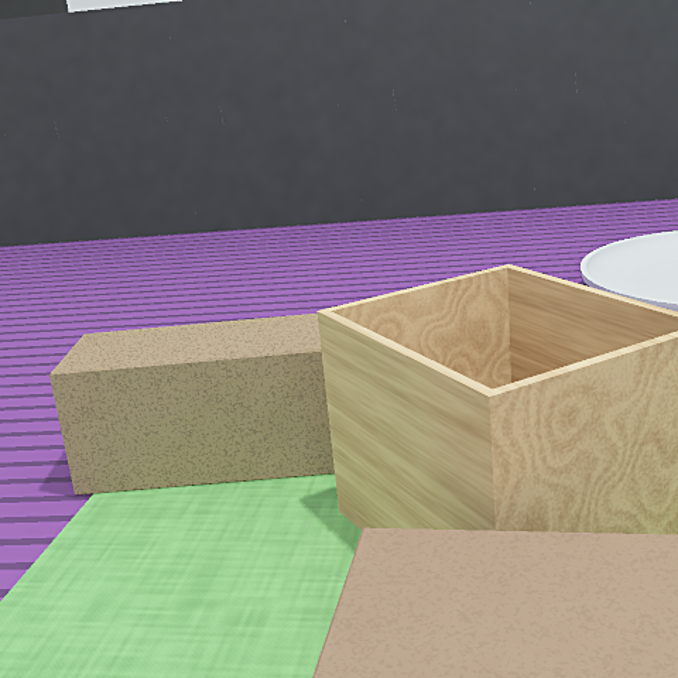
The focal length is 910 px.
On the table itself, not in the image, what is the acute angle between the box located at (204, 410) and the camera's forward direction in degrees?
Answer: 87
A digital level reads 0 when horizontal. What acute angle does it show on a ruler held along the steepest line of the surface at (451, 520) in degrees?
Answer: 90
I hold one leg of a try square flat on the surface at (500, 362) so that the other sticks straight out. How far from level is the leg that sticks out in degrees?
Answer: 0
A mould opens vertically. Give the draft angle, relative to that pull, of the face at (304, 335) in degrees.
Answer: 90
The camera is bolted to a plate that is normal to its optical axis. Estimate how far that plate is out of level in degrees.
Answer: 71
